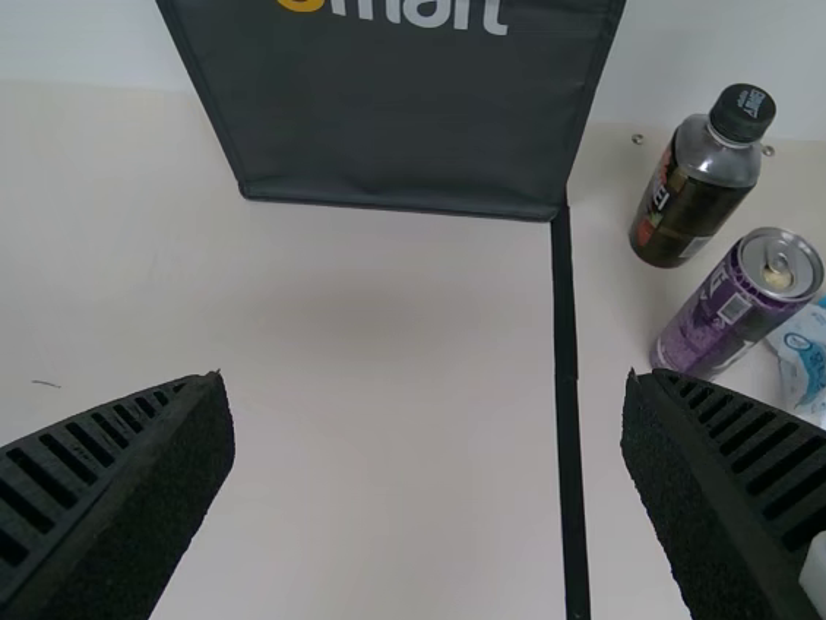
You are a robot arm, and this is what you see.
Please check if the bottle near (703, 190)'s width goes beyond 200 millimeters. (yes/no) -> No
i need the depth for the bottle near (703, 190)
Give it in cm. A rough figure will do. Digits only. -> 43
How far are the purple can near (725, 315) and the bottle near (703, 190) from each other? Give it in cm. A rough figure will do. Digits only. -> 11
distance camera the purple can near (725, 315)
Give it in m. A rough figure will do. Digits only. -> 0.38
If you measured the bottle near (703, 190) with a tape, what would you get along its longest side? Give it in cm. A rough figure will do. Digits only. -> 16
